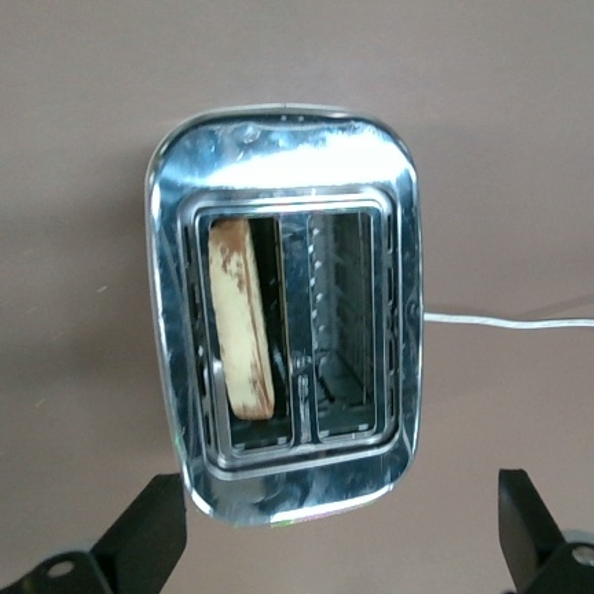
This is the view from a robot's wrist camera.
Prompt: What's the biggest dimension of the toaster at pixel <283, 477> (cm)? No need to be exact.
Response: around 24 centimetres

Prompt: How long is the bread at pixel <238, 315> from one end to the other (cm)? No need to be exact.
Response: around 12 centimetres

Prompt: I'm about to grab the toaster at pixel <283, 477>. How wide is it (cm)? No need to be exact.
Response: around 15 centimetres

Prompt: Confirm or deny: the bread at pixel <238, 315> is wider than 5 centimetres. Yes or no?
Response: no

